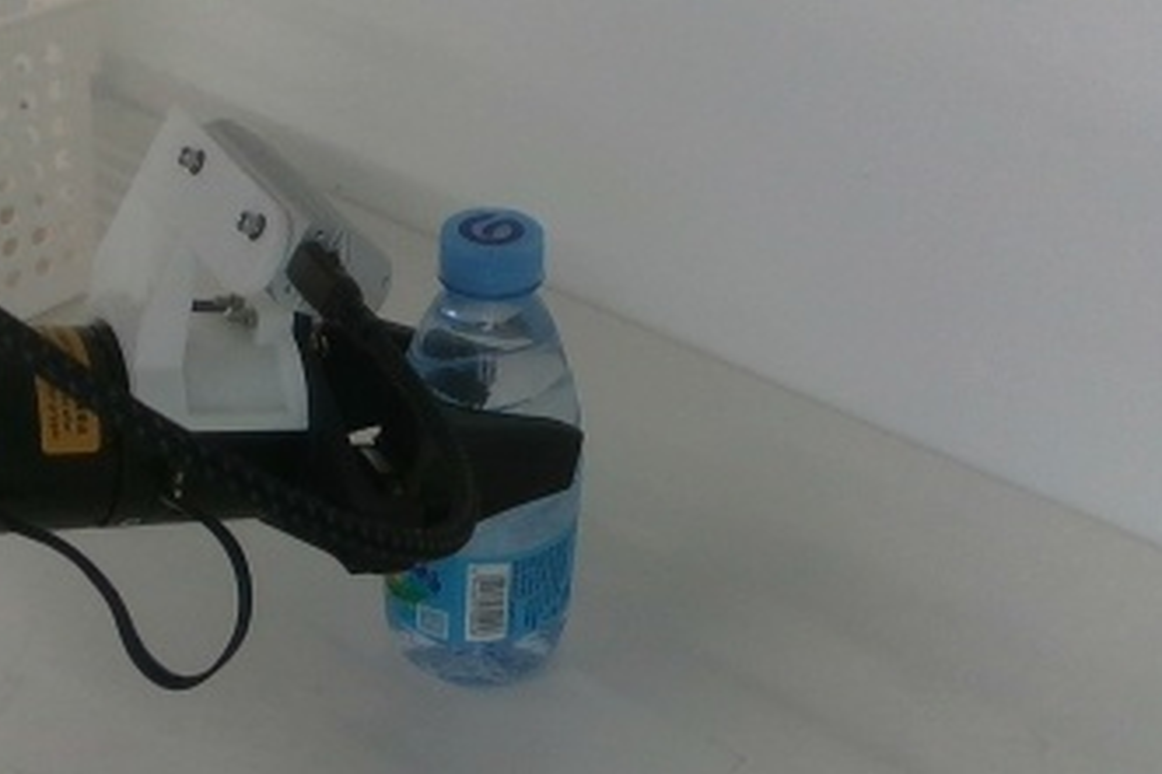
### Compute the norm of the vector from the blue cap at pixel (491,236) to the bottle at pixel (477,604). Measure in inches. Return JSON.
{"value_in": 4.5}

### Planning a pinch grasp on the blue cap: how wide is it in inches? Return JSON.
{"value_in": 1.2}

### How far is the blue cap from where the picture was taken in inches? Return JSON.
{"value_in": 18.6}

